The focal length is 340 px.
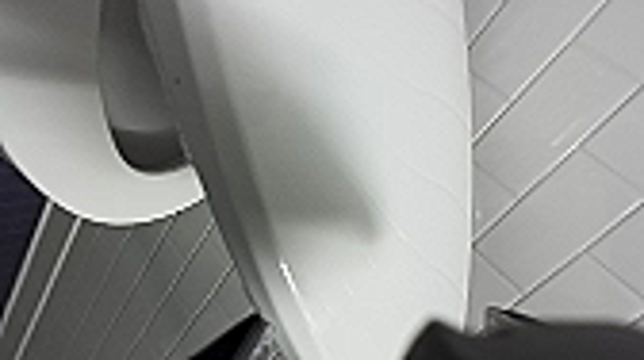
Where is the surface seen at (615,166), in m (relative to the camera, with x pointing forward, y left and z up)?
(0.327, -0.287, 0.022)

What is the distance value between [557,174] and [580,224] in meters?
0.055

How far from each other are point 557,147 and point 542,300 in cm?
16.6

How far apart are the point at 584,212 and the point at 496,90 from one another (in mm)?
153

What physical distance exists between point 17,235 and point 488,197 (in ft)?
3.361

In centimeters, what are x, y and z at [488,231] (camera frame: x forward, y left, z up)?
(38.4, -19.3, -4.8)

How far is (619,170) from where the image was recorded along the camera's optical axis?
32.5cm

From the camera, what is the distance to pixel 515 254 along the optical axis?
14.81 inches

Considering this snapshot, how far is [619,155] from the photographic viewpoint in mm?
324

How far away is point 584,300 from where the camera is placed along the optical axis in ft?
1.155

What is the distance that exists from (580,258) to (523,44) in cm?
22.9

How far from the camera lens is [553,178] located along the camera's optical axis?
1.159 feet

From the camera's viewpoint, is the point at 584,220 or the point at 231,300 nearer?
the point at 584,220

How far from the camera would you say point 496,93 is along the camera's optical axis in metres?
0.364

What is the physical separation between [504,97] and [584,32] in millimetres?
86

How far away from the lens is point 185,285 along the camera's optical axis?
66.4 centimetres

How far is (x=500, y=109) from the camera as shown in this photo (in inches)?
14.35

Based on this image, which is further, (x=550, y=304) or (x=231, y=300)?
(x=231, y=300)

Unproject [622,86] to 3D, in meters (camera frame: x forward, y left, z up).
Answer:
(0.315, -0.284, 0.096)

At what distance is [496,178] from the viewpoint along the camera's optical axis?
37.4 cm
